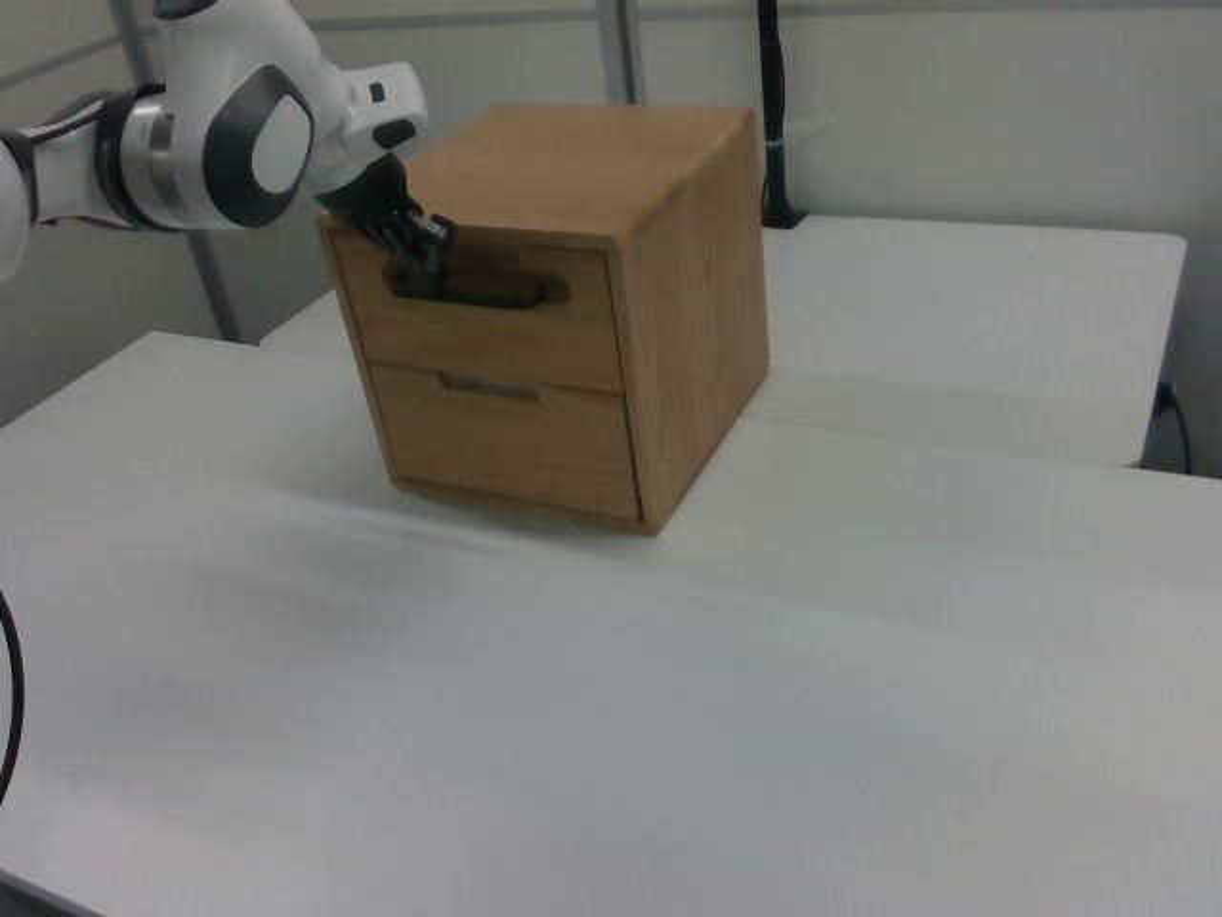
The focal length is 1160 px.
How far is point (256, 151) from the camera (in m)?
0.788
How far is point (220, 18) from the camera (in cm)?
77.7
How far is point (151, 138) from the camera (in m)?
0.790
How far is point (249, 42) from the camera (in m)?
0.794
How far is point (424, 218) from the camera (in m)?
0.989
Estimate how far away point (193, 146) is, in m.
0.775
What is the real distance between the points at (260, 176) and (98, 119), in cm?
13.0
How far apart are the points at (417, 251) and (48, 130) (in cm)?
32.3
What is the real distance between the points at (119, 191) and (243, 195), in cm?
9.6
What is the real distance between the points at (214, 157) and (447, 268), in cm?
32.6
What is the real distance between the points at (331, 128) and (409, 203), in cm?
11.3
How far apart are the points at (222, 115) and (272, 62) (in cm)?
6.2
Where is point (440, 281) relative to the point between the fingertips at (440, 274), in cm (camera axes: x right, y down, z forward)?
0.1, 0.9, -0.9
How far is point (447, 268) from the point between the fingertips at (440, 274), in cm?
1.9
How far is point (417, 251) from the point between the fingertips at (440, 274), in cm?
6.2
